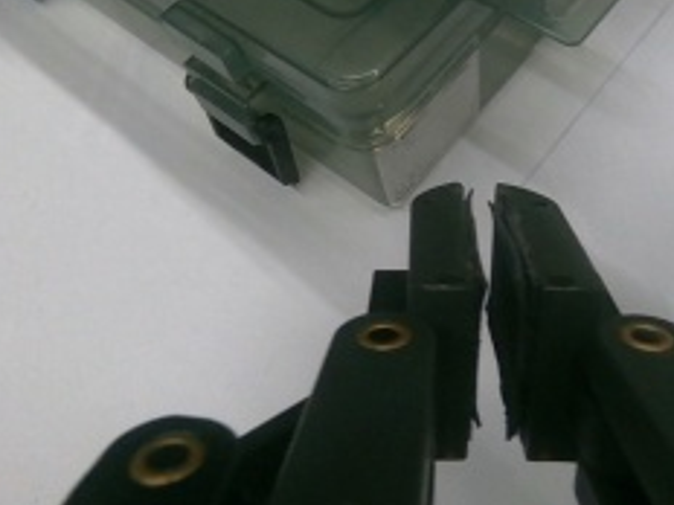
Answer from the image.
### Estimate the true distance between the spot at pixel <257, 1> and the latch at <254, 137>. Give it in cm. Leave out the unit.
3.1

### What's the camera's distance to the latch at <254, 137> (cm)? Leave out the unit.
14.3

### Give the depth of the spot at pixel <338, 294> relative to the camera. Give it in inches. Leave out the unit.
5.9

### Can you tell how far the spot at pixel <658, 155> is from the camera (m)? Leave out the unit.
0.145

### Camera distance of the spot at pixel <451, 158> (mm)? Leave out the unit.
158

